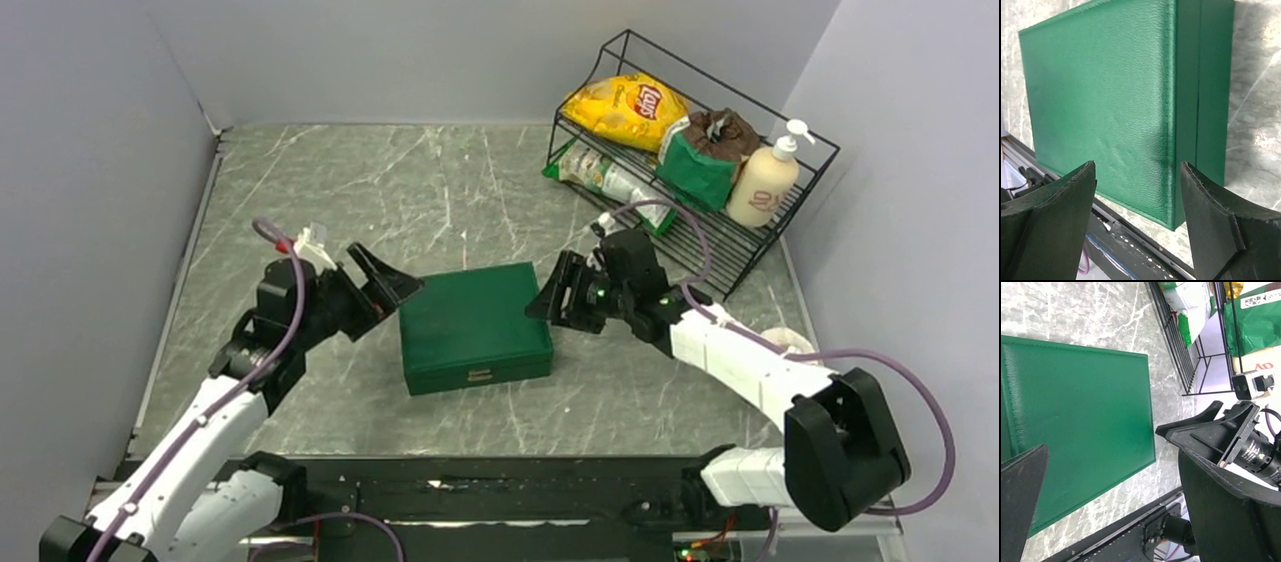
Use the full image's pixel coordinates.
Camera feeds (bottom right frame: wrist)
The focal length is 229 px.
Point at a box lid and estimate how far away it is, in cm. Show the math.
Position in the image: (1063, 416)
Edge pixels: (1049, 342), (1076, 509)
Size in the image = sqrt((1076 - 1049)**2 + (509 - 342)**2) = 169 px
True size ~ 16.7 cm
Depth = focal length * true size / size in the image = 229 * 16.7 / 169 = 22.6 cm
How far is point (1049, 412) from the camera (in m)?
0.208
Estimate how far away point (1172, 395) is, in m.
0.629
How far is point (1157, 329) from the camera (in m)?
0.545
